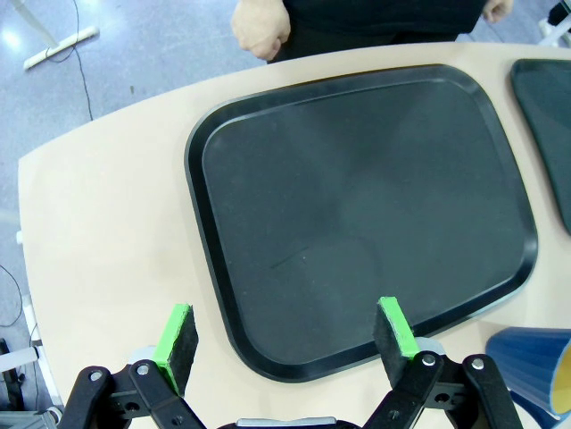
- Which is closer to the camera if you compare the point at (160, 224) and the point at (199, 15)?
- Of the point at (160, 224) and the point at (199, 15), the shallower in depth is the point at (160, 224).
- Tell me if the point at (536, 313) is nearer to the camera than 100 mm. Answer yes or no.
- No.
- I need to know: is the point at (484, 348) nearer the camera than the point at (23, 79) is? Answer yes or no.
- Yes.
